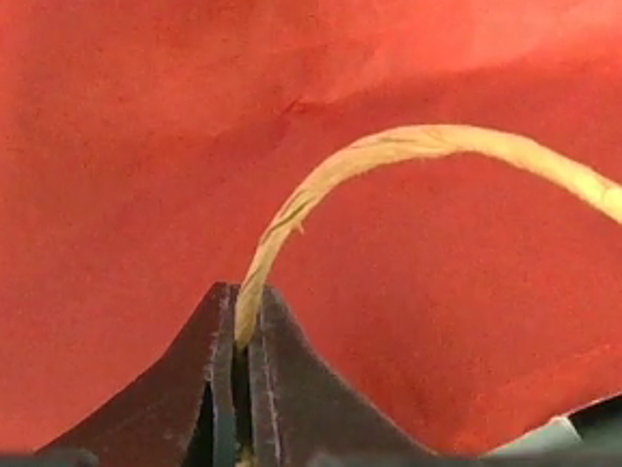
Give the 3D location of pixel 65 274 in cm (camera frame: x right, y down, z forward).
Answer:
(-7.1, 1.2, 23.8)

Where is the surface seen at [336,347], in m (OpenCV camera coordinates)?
(0.006, 0.028, 0.211)

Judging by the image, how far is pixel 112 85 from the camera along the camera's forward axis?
0.23 metres

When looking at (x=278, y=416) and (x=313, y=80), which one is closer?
(x=278, y=416)

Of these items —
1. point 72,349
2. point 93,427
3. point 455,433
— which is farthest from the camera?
point 72,349

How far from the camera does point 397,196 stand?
0.711ft

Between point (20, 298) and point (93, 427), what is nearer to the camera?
point (93, 427)

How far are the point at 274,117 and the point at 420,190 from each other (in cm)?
4.5

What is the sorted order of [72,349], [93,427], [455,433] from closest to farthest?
[93,427]
[455,433]
[72,349]

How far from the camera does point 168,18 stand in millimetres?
225

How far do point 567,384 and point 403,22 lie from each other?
101 mm

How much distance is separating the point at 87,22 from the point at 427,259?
0.371ft

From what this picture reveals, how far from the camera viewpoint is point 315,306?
0.695ft

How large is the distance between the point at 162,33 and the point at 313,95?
0.04m

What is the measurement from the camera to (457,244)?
0.711ft

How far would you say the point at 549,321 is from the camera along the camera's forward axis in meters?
0.21

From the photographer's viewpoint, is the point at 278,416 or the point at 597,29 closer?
the point at 278,416

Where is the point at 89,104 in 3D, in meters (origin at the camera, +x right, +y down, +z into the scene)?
(-0.062, -0.036, 0.229)

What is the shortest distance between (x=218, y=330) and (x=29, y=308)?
0.14 meters

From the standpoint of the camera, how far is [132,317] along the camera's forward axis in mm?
234

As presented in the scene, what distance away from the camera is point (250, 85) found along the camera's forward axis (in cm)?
22.7

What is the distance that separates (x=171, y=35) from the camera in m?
0.23

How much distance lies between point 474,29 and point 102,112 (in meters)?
0.10
